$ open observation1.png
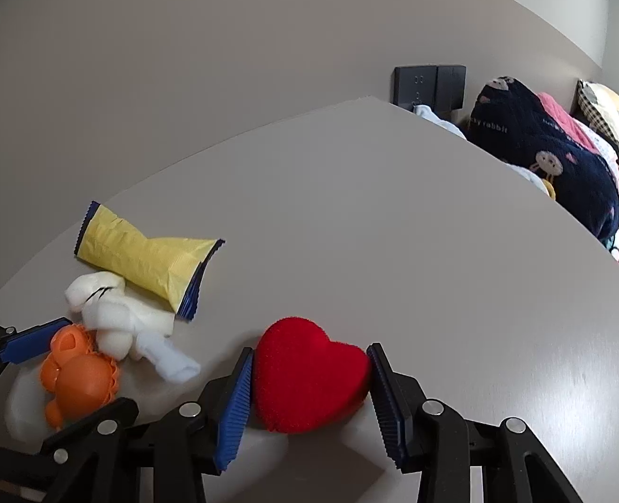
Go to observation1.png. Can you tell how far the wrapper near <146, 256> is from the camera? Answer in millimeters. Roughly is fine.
146
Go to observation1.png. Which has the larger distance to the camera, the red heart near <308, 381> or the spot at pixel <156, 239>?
spot at pixel <156, 239>
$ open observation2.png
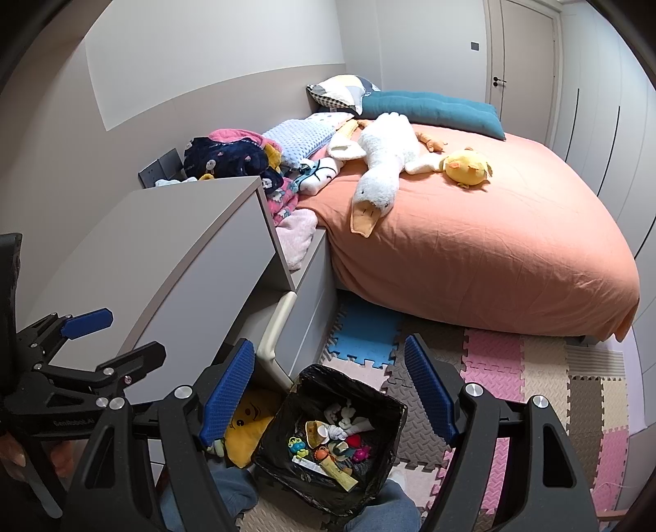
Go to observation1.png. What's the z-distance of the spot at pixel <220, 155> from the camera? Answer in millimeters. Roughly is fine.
261
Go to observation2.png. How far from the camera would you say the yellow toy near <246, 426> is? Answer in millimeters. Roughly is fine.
706
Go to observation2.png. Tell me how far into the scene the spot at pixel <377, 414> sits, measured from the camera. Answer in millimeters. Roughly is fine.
691
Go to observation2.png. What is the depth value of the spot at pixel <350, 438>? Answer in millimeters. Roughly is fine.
701
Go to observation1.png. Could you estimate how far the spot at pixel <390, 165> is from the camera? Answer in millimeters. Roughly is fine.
224
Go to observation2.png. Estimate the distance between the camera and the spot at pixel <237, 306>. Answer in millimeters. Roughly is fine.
426
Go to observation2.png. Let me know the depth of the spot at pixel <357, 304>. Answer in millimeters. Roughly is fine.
1105
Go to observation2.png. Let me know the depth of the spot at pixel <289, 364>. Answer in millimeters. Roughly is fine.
675
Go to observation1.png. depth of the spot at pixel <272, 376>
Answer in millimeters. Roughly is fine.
97
